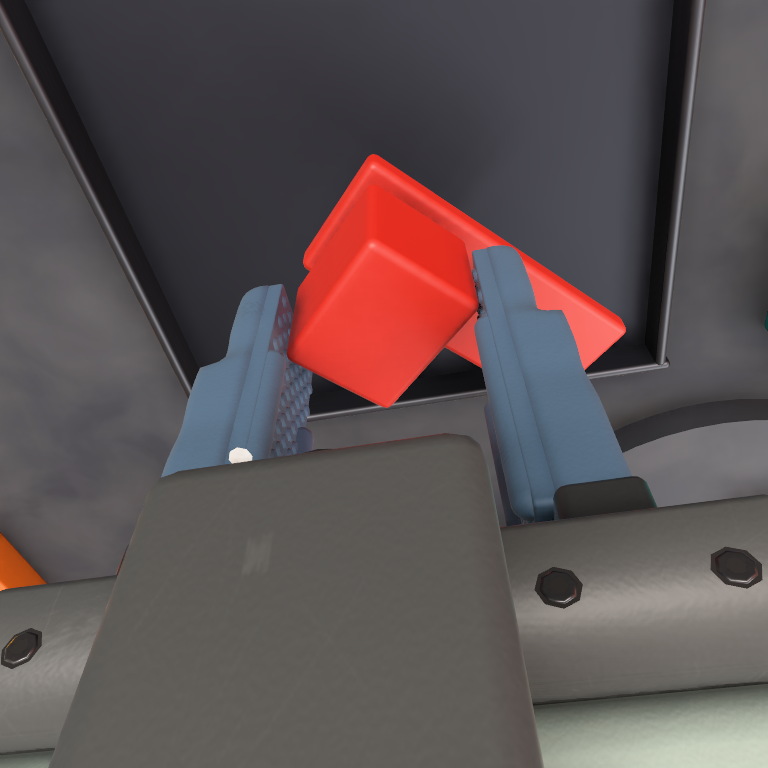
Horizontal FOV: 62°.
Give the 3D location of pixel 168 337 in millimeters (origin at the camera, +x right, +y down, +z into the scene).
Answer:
(-81, -18, 241)

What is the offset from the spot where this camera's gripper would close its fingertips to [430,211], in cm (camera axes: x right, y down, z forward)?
(1.1, -2.7, 0.4)

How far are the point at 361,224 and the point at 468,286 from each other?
0.085 ft

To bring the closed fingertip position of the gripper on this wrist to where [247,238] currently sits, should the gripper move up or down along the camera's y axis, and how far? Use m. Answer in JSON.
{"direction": "up", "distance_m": 0.035}

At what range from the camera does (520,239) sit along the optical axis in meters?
0.230

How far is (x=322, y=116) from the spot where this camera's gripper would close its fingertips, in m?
0.084

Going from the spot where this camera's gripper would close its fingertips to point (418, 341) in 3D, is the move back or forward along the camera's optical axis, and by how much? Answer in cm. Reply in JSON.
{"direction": "back", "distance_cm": 2.1}

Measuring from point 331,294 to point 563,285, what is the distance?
0.254 ft

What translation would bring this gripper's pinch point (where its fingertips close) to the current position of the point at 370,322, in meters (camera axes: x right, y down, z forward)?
(-0.003, 0.004, -0.024)

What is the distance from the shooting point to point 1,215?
0.744ft

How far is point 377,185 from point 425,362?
4.2 cm

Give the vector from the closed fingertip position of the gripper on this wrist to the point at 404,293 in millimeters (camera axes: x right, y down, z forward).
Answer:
(3, -1, -28)

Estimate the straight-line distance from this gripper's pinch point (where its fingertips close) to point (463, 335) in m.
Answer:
0.036

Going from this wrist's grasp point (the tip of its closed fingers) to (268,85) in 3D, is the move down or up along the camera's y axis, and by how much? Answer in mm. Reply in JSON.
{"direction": "up", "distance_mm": 75}

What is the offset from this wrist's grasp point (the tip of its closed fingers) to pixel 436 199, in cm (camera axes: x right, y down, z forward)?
(1.3, -3.0, 0.5)

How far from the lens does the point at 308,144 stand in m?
0.208

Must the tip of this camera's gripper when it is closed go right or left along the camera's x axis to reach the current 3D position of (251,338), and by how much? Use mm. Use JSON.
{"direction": "left", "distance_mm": 28}

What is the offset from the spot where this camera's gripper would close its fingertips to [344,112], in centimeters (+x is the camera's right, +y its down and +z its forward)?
(-1.3, -6.9, 4.4)

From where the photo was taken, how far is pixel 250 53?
0.626 feet

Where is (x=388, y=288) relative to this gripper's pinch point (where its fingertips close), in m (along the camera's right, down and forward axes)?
(0.000, -0.002, -0.029)
